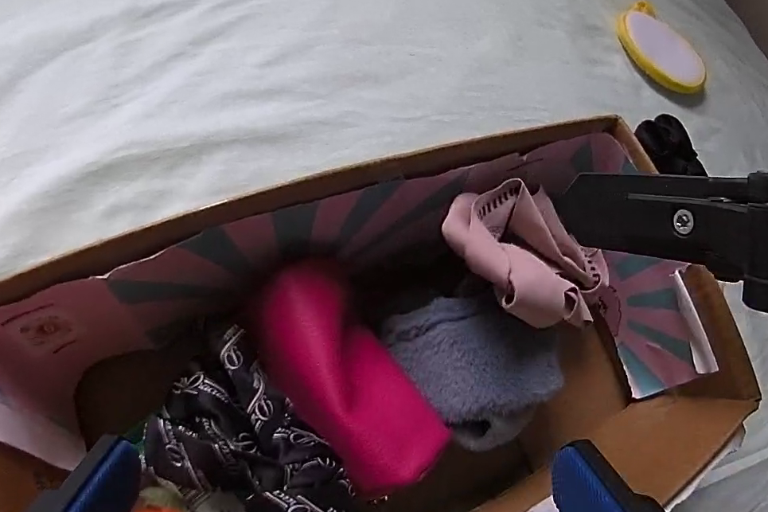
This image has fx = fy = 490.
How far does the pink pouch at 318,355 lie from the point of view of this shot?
The pink pouch at 318,355 sits about 18.4 cm away.
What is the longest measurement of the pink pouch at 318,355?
About 9.6 cm, I think.
